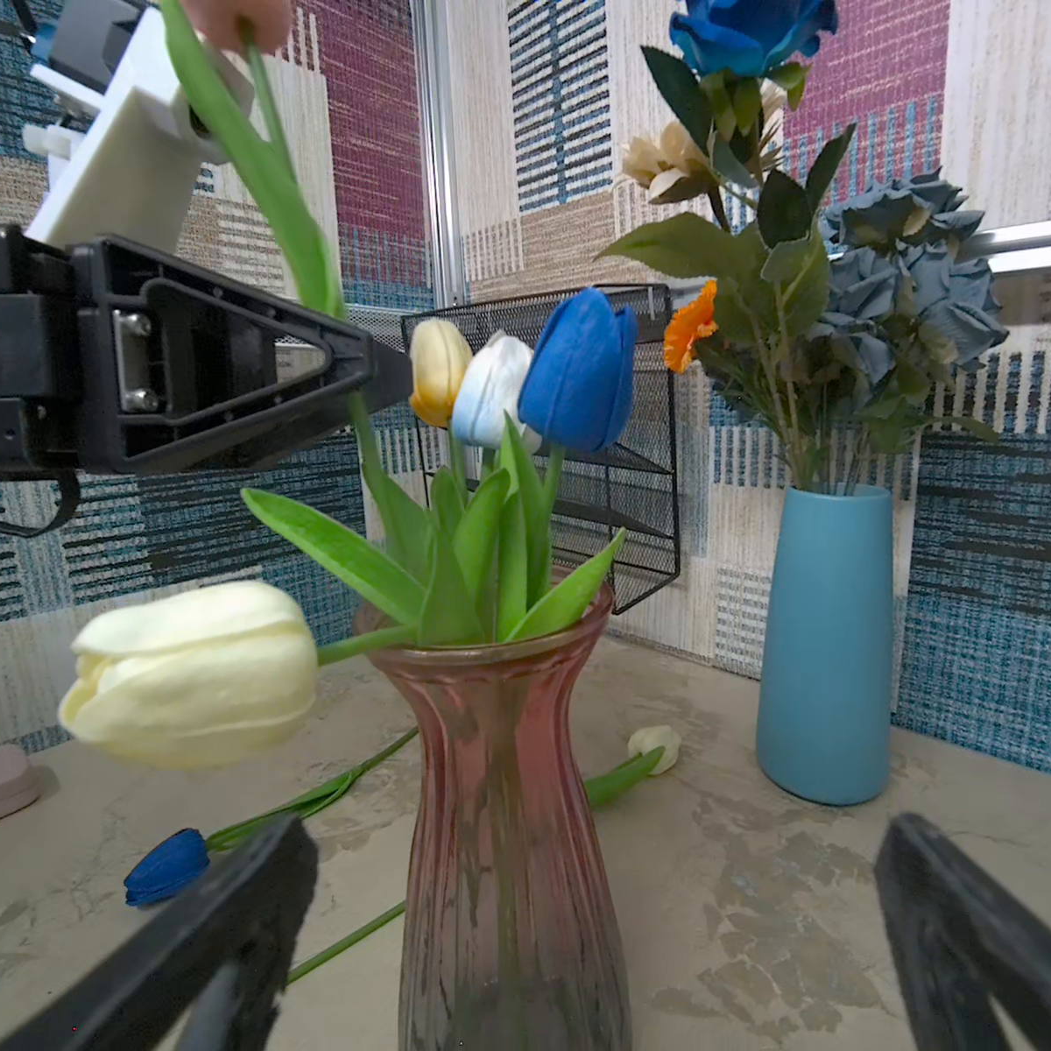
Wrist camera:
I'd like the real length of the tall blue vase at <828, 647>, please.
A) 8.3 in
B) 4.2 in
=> A
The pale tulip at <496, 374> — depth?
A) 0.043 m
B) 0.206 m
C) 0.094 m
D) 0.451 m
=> B
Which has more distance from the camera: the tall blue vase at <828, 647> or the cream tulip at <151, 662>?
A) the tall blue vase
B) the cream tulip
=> A
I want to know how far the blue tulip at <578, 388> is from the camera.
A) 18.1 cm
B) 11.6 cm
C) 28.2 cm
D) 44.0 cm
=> A
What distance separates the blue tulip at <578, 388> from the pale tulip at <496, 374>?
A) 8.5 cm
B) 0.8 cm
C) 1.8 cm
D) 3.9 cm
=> D
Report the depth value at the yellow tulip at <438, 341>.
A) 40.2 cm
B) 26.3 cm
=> B
